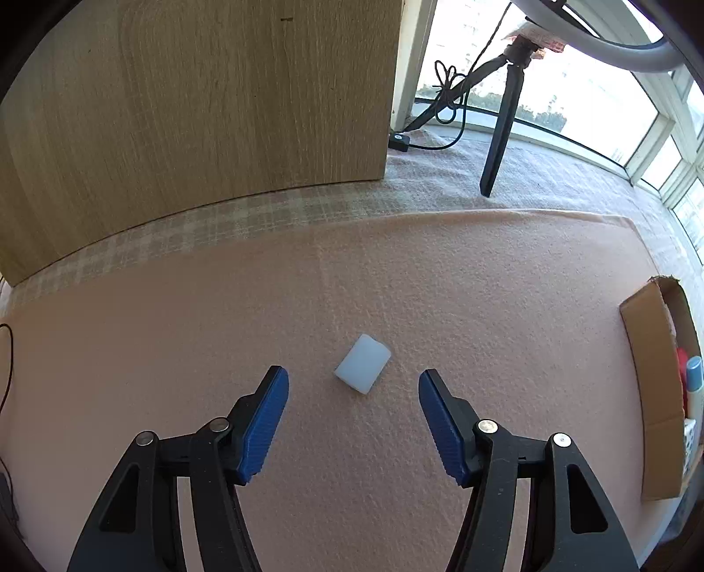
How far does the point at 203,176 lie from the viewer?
197 millimetres

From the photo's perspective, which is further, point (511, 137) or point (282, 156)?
point (511, 137)

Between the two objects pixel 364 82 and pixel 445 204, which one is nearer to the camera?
pixel 364 82

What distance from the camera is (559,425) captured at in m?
0.147

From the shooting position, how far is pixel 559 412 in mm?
153

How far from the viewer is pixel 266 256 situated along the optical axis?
19.4 cm

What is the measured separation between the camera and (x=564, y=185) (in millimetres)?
317

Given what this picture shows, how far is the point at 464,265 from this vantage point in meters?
0.205

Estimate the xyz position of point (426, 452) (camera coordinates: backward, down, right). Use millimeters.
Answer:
(-139, 93, 44)

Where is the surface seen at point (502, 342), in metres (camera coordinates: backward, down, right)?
(-0.178, 0.034, 0.111)

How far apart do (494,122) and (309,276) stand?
1.336 feet

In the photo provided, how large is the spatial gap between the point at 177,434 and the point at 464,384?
0.622 feet

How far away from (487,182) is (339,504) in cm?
31.1

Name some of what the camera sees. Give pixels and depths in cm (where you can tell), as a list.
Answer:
- box (655, 387)
- wooden panel (198, 97): 14.1 cm
- small white block (362, 368): 15.4 cm

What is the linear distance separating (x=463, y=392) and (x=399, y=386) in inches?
1.75

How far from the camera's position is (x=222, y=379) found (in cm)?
15.0

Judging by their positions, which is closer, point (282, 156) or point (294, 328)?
point (294, 328)

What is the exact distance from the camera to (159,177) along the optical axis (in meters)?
0.181
